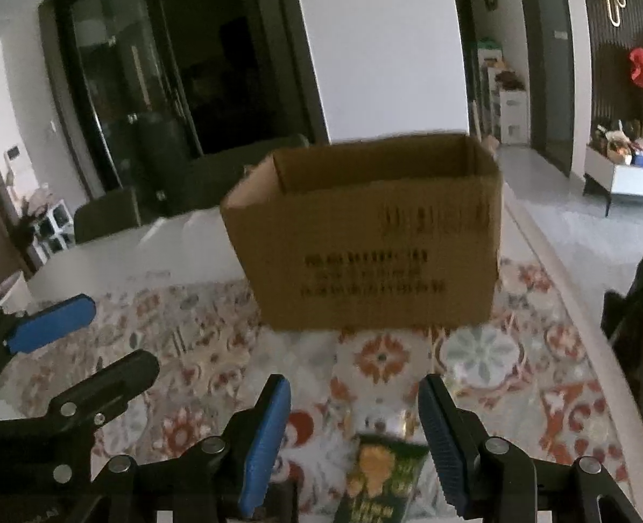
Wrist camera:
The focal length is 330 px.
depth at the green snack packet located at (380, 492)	178 mm.
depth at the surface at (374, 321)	312 mm.
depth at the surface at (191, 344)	368 mm.
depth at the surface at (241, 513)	59 mm.
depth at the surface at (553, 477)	55 mm.
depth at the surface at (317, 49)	1134 mm.
